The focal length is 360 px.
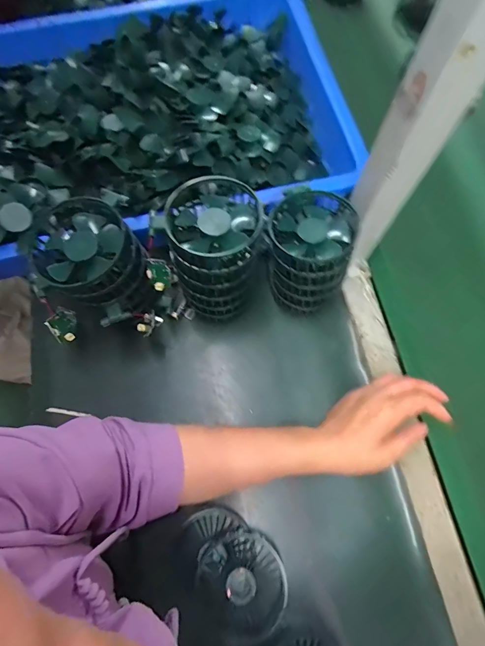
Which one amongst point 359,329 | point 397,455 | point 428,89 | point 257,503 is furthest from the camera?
point 359,329

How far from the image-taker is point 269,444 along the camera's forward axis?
0.367m

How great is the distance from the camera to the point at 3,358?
0.953 metres

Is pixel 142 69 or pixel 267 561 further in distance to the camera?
pixel 142 69

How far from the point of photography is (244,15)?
1.816 feet

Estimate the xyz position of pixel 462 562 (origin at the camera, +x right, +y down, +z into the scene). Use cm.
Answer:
(22.1, 24.1, 36.1)

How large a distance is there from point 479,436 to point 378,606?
0.234m

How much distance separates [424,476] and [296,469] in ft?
0.496

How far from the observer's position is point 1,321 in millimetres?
892

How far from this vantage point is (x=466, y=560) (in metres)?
0.366

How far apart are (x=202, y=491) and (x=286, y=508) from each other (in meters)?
0.101

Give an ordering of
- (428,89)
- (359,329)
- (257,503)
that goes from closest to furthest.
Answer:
1. (428,89)
2. (257,503)
3. (359,329)

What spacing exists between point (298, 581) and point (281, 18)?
75.8 cm

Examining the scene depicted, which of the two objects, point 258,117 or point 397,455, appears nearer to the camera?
point 397,455

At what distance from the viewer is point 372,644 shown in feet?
1.132

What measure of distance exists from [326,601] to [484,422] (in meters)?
0.287

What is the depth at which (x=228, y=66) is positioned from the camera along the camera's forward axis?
1.871ft

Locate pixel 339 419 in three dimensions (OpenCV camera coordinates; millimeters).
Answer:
(102, 102, 377)

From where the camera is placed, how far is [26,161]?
43.2 cm

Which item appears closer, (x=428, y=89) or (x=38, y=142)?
(x=428, y=89)

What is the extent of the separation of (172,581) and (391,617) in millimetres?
217

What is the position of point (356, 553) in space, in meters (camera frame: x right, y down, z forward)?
(0.122, 0.247, 0.383)

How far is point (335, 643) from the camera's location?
0.350 m
